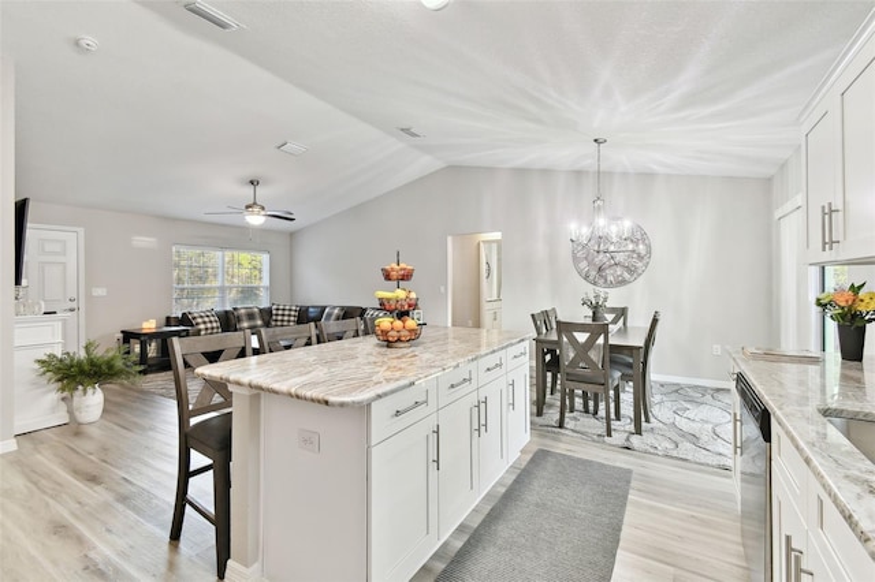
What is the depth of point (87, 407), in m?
3.74
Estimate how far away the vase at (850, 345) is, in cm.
193.0
